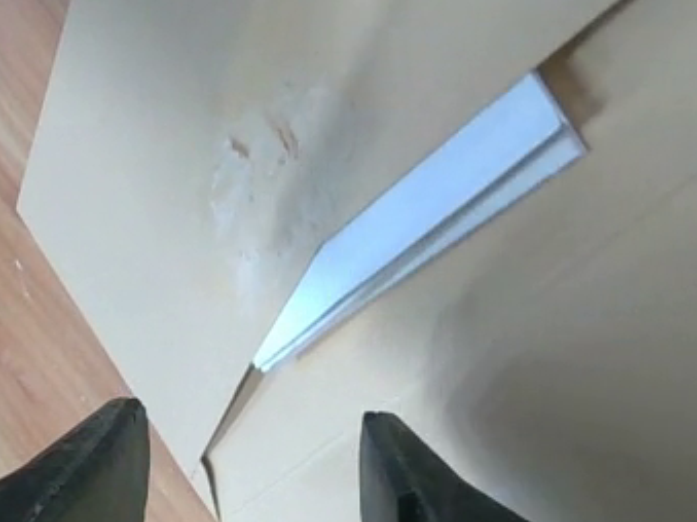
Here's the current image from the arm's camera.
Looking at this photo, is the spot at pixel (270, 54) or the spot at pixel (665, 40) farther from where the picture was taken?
The spot at pixel (270, 54).
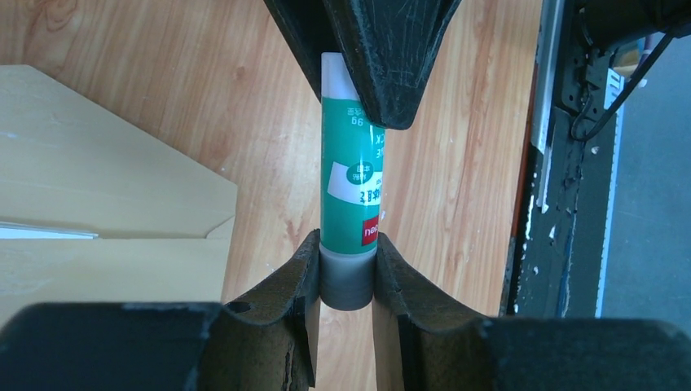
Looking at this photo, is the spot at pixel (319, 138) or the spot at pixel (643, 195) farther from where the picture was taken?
The spot at pixel (643, 195).
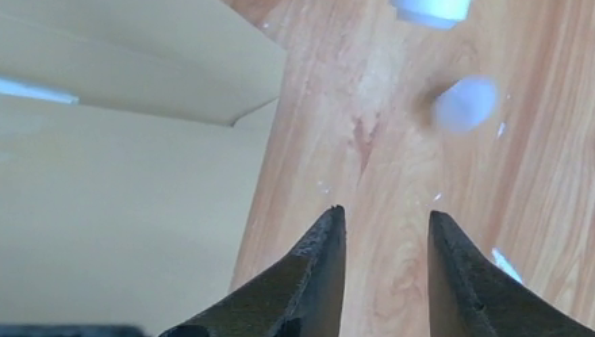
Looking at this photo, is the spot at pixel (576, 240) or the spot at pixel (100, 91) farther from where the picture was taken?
The spot at pixel (576, 240).
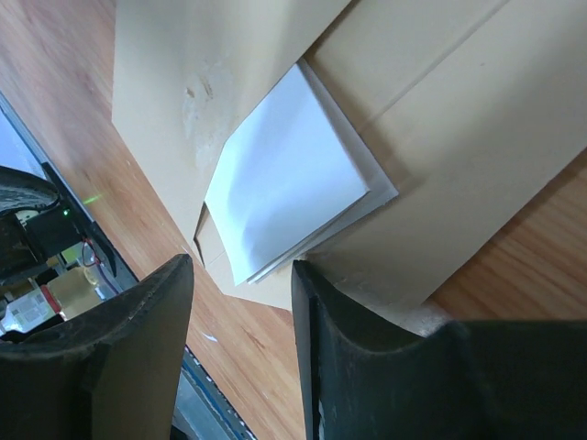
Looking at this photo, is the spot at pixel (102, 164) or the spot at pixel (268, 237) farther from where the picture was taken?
The spot at pixel (102, 164).
